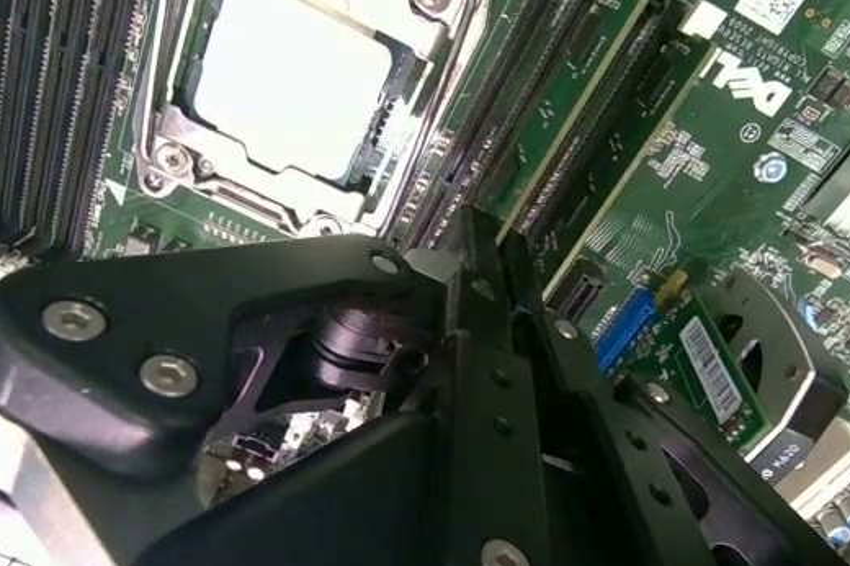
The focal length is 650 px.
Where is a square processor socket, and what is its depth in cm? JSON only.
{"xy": [322, 43], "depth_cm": 15.7}
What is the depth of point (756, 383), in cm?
13.7
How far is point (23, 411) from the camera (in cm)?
6.7
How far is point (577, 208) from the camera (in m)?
0.167
